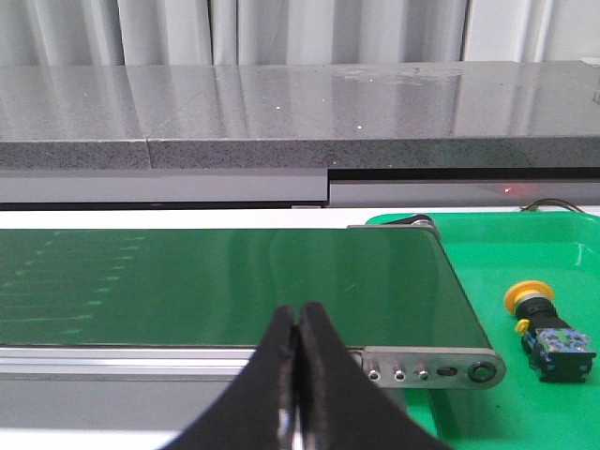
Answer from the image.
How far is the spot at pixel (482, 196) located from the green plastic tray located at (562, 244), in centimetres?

I get 12.1 cm.

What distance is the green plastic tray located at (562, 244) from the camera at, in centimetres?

The depth is 49.9 cm.

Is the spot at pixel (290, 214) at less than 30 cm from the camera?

No

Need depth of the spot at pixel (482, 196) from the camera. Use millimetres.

It's 596 mm away.

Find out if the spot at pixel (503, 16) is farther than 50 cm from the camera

Yes

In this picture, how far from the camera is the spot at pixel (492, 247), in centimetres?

Somewhere near 49.7 cm.

